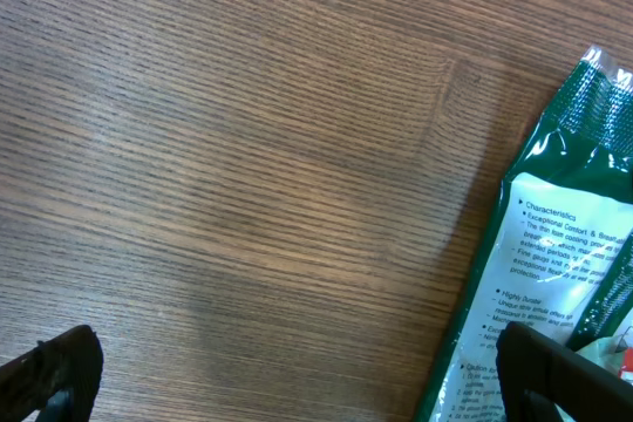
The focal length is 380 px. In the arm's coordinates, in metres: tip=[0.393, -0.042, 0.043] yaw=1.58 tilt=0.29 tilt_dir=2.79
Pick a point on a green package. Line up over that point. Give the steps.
Green package: pixel (576, 247)
Where the gripper would land: (283, 274)
Offset right in the image ~ 0.110 m
Offset up in the image ~ 0.012 m
Image right, in the arm's axes = (cos(yaw), sin(yaw)) = (cos(1.58), sin(1.58)) = (-0.009, 1.000)
Image up, in the arm's axes = (-sin(yaw), cos(yaw)) = (-1.000, -0.009)
Move = offset right * image right + offset up * image up = 0.110 * (-0.009, 1.000) + 0.012 * (-1.000, -0.009) = (-0.013, 0.110) m
New position = tip + move = (0.393, -0.042) + (-0.013, 0.110) = (0.380, 0.068) m
Distance to move = sqrt((-0.013)**2 + 0.110**2) = 0.111 m
Already lined up (within 0.02 m)? 0.111 >= 0.02, so no
